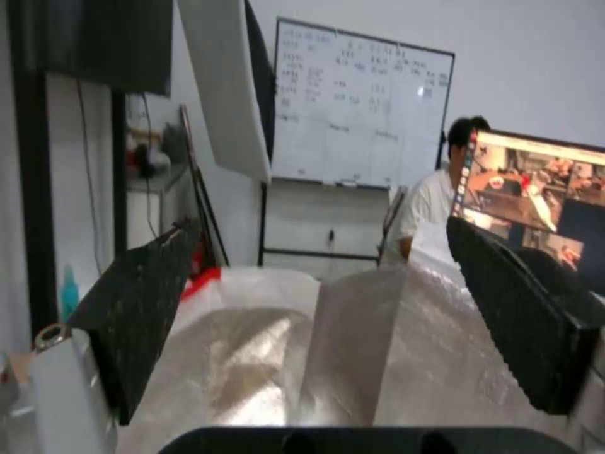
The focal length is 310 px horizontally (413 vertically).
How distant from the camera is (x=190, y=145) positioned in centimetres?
238.8

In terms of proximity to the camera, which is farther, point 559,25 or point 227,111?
point 559,25

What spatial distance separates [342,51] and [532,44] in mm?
1846

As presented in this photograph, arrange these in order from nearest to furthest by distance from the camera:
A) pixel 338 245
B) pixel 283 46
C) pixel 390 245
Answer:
pixel 390 245 < pixel 283 46 < pixel 338 245

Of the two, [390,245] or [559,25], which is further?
[559,25]

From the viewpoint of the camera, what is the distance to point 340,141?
282.3 cm

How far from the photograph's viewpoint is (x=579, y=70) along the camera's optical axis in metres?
2.979

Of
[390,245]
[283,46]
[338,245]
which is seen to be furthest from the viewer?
[338,245]

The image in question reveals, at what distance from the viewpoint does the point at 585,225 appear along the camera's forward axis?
3.365 ft

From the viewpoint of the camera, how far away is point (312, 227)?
3.041 meters

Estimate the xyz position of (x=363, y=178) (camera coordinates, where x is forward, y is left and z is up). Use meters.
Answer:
(2.935, -0.558, 0.350)

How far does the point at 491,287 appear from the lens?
0.102 m

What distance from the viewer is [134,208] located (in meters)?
1.541

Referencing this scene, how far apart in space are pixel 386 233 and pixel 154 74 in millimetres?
1538

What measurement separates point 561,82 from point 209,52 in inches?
132.88

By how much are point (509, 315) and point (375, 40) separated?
2.954 meters

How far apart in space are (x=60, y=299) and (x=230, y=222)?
2009 mm

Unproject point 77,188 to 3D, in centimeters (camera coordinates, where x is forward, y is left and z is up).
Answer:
(96.8, 72.7, 9.1)

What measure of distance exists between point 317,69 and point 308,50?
5.56 inches

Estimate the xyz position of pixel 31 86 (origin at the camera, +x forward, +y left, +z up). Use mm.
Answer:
(618, 560, 215)

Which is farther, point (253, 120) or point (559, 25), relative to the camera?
point (559, 25)

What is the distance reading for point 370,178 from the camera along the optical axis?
295.3cm

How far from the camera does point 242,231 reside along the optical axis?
287.6 centimetres
